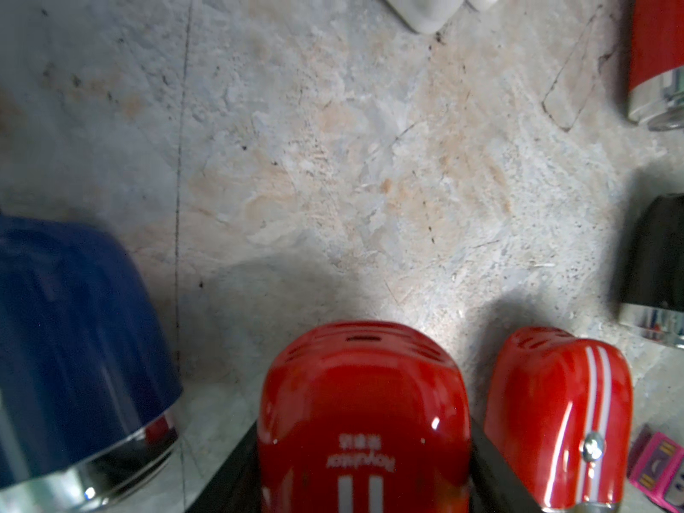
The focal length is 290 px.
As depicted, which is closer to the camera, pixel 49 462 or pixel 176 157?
pixel 49 462

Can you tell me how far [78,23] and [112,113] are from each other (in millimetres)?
24

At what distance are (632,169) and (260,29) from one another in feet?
0.57

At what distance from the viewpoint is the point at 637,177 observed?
0.425ft

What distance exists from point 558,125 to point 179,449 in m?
0.19

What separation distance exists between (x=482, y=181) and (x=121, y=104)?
12.7 centimetres

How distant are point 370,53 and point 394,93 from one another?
0.01m

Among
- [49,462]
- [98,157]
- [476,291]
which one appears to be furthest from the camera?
[476,291]

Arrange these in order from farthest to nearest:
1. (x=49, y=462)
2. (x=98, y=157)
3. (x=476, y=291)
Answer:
(x=476, y=291) → (x=98, y=157) → (x=49, y=462)

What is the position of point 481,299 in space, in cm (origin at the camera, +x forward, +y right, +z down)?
(11.8, 6.0, 1.8)

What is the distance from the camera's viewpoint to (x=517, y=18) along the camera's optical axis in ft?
0.37

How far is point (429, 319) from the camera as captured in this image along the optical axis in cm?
11.5

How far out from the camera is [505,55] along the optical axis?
11.4cm

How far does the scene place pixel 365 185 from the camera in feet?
0.35

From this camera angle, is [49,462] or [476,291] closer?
[49,462]

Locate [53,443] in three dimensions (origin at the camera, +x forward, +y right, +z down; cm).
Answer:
(6.6, -6.2, 3.8)

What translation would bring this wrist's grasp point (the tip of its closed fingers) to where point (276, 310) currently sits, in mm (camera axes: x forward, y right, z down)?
(10, -31, -34)

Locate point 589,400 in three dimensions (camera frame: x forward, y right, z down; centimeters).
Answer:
(9.4, 8.8, 4.8)

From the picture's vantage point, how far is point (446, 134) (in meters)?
0.11

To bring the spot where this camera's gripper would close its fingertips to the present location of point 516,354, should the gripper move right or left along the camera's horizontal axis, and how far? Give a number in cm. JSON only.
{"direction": "right", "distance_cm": 6.2}

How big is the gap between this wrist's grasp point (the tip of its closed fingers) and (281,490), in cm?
3.6

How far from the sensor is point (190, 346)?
100 millimetres

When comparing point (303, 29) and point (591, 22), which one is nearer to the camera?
point (303, 29)

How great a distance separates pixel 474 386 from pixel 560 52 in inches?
5.55

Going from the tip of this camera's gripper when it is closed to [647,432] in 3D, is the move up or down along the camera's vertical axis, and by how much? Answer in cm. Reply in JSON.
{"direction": "down", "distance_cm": 3.8}

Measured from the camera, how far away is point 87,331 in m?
0.07

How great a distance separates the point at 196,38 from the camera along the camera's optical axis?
0.10 metres
